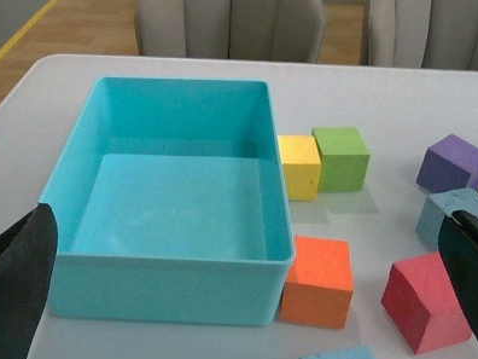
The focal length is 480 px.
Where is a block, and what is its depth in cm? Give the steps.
Location: (420, 300)
Edge pixels: (403, 260), (439, 347)
Size in the image = sqrt((439 - 403)^2 + (347 - 260)^2) = 94 px
True size: about 8.1 cm
Depth = focal length * true size / size in the image = 480 * 8.1 / 94 = 41.4 cm
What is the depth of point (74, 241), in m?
0.541
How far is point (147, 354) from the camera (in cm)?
43.3
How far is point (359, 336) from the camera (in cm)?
44.7
